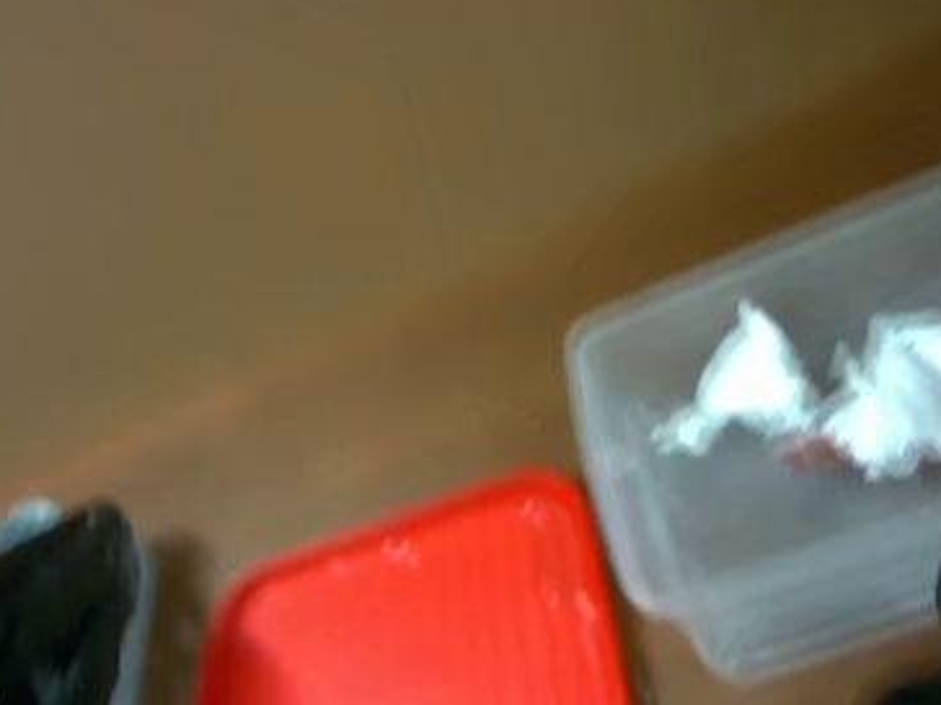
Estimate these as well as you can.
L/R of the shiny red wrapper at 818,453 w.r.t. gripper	right
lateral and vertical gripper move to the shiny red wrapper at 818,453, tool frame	right: 16.2 cm; down: 24.8 cm
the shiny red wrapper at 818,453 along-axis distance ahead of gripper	32.3 cm
